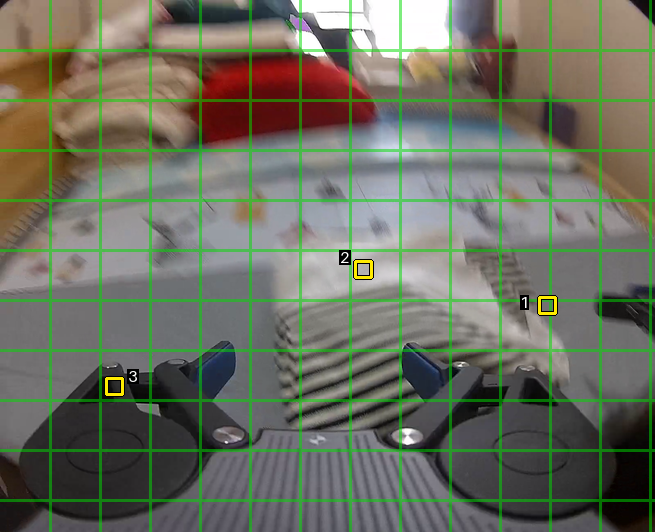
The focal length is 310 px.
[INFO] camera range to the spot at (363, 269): 35 cm
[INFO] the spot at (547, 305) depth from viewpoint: 39 cm
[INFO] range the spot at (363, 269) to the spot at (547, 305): 31 cm
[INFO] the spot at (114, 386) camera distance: 8 cm
